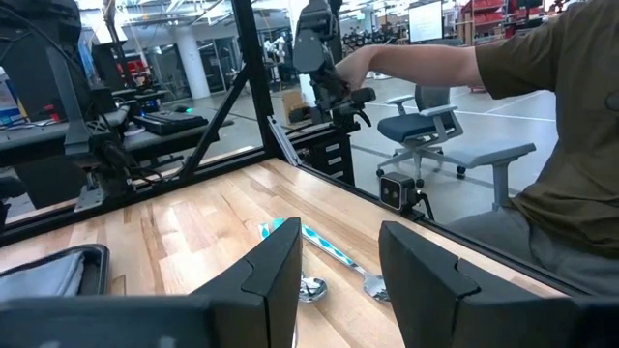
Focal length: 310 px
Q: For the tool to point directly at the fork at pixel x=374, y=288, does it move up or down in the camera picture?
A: Down, toward the fork at pixel x=374, y=288.
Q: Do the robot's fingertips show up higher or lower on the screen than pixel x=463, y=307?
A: In the photo, the robot's fingertips appear higher than pixel x=463, y=307.
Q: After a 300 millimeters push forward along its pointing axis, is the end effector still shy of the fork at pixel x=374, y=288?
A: no
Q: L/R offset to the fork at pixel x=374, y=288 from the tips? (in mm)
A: Probably 54 millimeters to the right.
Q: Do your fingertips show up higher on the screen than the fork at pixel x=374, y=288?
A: Yes.
